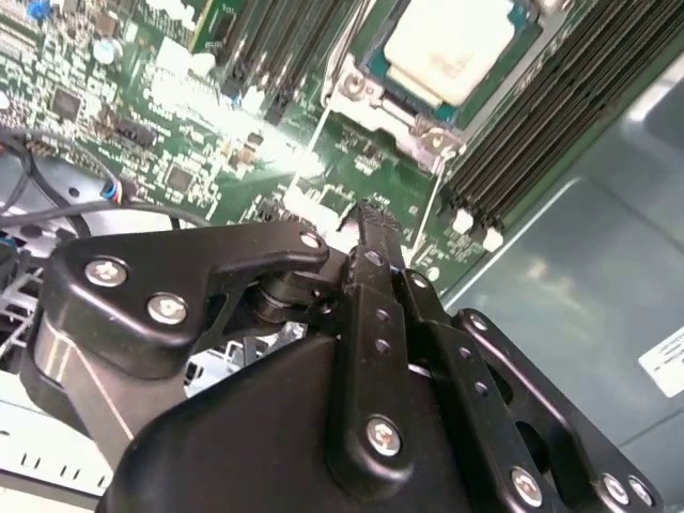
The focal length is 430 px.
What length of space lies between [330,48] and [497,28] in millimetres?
69

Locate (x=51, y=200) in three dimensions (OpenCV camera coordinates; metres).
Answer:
(-0.143, -0.027, 0.209)

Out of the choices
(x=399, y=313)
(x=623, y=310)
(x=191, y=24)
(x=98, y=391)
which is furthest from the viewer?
(x=191, y=24)

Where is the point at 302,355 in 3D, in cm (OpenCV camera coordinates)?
(-0.7, 1.9, 7.8)

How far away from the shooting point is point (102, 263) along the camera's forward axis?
0.07 m

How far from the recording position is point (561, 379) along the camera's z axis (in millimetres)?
163

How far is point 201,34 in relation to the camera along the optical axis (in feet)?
0.49

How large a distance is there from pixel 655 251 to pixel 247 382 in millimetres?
159

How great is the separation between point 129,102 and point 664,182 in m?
0.23

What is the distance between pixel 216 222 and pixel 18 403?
12.1cm

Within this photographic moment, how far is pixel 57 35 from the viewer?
17.8 centimetres

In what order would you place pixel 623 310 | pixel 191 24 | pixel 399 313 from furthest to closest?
pixel 191 24
pixel 623 310
pixel 399 313

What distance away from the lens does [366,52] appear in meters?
0.18

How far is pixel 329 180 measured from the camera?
21.5 centimetres

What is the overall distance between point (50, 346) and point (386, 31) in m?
0.17

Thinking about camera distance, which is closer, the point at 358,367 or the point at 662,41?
the point at 358,367

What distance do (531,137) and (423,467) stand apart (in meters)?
0.18

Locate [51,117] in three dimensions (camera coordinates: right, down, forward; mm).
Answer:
(-135, -64, 196)

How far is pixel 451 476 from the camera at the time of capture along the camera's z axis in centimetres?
7.0

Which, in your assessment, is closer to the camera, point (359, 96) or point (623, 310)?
point (623, 310)

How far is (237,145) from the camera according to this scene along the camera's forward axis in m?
0.20

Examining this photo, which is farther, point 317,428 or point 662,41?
point 662,41

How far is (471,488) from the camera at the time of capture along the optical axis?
6.8 cm
